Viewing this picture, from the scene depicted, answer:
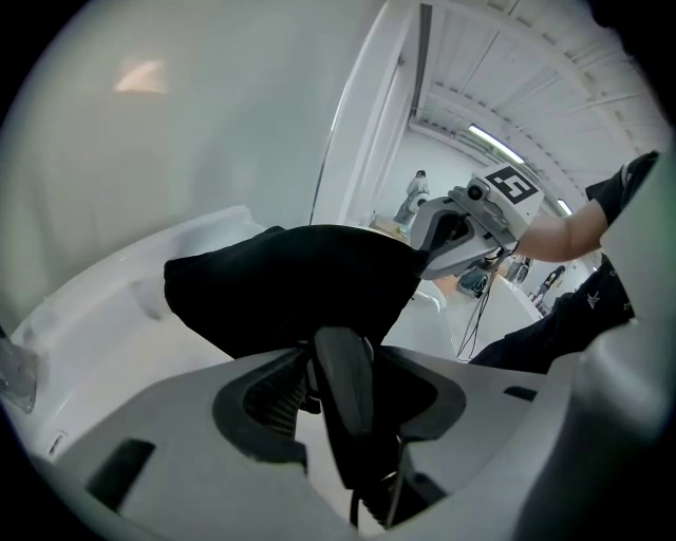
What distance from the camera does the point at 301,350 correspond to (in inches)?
3.86

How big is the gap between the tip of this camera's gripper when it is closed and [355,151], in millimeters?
1107

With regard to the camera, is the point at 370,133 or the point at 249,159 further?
the point at 370,133

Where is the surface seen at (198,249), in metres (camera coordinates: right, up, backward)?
(-0.259, 0.036, -0.238)

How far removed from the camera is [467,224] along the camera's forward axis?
0.149 meters

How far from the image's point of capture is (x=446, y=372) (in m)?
0.064

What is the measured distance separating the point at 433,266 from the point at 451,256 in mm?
24

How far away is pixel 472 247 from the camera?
13.7 cm

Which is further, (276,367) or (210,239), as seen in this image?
(210,239)

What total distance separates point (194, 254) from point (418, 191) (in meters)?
3.405

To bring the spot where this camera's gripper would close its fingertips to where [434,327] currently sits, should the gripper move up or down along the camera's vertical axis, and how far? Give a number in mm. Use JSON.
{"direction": "down", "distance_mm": 52}

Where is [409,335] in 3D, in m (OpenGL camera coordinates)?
(0.118, -0.110, -0.241)

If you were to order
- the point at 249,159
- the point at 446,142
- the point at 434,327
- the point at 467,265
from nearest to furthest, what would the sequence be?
1. the point at 467,265
2. the point at 434,327
3. the point at 249,159
4. the point at 446,142

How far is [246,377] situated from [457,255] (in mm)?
188

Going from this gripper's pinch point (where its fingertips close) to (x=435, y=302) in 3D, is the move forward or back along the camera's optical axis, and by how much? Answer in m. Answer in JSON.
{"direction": "forward", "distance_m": 0.196}

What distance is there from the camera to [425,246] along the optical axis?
0.465 feet

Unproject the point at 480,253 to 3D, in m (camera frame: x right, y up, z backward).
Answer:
(0.149, 0.017, -0.135)

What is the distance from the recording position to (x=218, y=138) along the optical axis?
0.884 feet

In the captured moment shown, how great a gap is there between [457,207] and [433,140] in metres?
3.958

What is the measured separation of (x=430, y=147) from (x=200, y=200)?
397.9cm

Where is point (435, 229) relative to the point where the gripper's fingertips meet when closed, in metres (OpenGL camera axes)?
(0.097, 0.096, -0.045)

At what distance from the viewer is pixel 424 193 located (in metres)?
2.640

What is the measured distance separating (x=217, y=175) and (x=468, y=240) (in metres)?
0.536

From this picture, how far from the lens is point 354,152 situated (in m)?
0.877

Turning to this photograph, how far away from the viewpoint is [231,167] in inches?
13.95

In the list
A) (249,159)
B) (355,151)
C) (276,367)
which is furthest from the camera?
(355,151)

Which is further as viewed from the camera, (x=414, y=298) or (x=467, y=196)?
(x=414, y=298)
